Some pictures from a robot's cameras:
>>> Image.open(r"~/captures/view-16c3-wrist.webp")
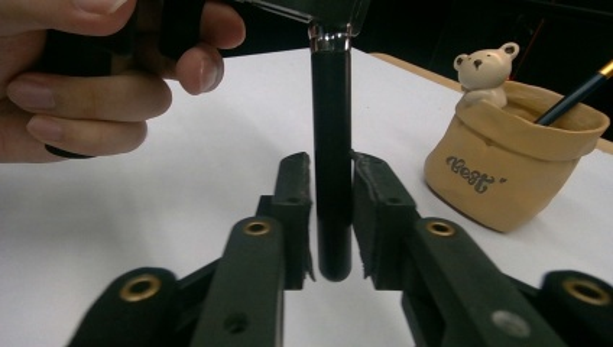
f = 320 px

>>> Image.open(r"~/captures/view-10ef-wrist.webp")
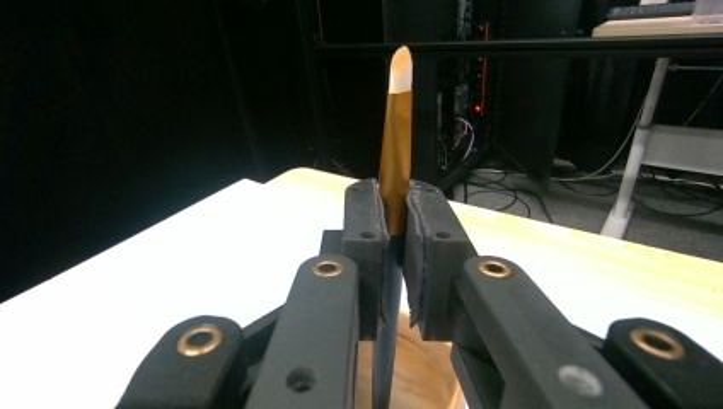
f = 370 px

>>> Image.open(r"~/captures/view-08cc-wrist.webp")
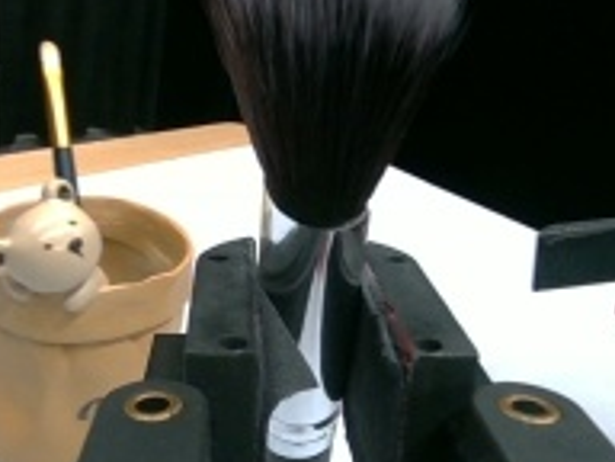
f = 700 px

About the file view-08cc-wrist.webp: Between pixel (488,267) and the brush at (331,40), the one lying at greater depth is pixel (488,267).
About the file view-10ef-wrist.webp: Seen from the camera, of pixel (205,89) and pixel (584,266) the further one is pixel (205,89).
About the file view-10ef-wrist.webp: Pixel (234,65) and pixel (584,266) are 1.211 m apart.
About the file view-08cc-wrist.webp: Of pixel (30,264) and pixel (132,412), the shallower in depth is pixel (132,412).
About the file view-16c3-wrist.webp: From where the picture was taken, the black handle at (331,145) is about 0.086 m away.
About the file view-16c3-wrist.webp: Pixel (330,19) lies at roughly 0.075 m from the camera.
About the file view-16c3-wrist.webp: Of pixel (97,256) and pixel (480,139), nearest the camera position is pixel (97,256).
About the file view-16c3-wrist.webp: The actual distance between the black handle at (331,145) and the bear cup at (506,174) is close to 0.148 m.
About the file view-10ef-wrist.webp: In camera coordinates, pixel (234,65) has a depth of 1.227 m.
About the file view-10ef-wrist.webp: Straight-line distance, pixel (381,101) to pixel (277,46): 0.420 m.
